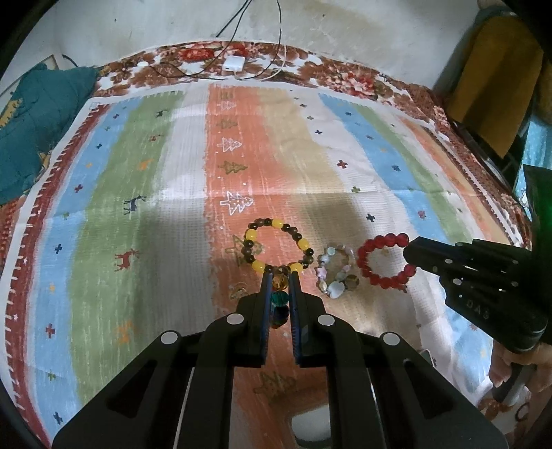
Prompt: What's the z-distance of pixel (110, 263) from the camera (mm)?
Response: 186 millimetres from the camera.

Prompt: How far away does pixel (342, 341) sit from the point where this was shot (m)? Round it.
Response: 0.06 metres from the camera.

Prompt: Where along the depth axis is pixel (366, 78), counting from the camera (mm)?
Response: I'd say 710 millimetres.

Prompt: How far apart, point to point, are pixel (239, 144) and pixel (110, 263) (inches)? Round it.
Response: Close to 11 inches.

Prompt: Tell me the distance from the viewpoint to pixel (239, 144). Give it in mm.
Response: Approximately 344 millimetres.

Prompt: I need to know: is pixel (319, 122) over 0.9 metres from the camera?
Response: no

